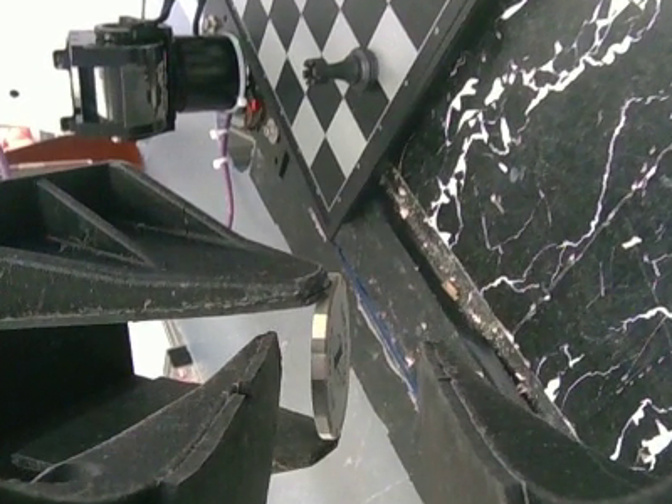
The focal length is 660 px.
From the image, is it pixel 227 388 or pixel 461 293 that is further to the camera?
pixel 461 293

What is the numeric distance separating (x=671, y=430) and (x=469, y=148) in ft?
0.529

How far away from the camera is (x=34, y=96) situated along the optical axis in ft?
1.526

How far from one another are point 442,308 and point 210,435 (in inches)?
12.02

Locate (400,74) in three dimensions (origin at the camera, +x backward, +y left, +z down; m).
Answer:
(-0.345, -0.034, -0.093)

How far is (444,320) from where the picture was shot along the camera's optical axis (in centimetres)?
38.2

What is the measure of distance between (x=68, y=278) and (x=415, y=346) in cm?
29.9

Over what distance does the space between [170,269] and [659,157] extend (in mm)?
189

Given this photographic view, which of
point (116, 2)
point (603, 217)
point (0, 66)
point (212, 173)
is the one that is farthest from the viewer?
point (116, 2)

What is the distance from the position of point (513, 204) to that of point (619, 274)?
0.065m

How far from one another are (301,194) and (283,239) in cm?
6.1

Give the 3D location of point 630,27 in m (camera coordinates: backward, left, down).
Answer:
(-0.245, -0.111, -0.085)

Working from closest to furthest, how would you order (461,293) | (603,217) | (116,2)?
(603,217)
(461,293)
(116,2)

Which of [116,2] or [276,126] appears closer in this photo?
[276,126]

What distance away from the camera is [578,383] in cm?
29.5

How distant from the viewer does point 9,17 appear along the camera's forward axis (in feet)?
2.501

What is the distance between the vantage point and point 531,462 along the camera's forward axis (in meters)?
0.075

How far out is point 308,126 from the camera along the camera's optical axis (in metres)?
0.448

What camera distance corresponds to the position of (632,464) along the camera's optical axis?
0.276 m

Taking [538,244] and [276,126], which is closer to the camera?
[538,244]

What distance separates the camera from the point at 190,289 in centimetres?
14.0

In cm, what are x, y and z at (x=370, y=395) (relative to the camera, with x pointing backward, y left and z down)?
(-46.8, -2.5, 10.2)

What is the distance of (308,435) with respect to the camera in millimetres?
159
